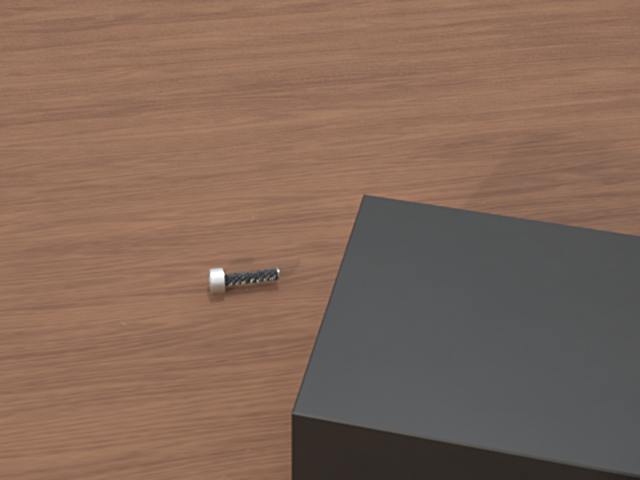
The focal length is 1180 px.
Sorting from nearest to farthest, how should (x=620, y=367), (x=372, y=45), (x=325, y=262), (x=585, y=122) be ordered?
(x=620, y=367), (x=325, y=262), (x=585, y=122), (x=372, y=45)

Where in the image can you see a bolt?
(239, 278)

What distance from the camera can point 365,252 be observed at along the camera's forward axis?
57.7 centimetres

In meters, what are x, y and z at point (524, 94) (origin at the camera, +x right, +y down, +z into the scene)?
(0.151, -0.107, 0.865)

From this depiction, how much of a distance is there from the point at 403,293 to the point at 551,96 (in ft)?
1.184

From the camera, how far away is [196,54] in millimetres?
901

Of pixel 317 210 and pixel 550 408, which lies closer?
pixel 550 408

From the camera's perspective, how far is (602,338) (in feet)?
1.748

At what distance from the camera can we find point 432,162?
798 millimetres

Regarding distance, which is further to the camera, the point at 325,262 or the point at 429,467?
the point at 325,262

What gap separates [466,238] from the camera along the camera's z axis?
58.6 cm

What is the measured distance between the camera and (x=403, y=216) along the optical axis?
599 mm

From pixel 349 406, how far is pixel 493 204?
0.298 metres

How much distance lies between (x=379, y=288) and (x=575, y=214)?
0.245 m

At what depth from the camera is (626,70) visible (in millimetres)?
894

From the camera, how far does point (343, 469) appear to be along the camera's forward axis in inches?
20.11

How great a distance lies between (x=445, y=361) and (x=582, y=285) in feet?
0.285

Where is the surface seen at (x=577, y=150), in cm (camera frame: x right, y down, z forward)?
(17.8, -6.2, 81.1)
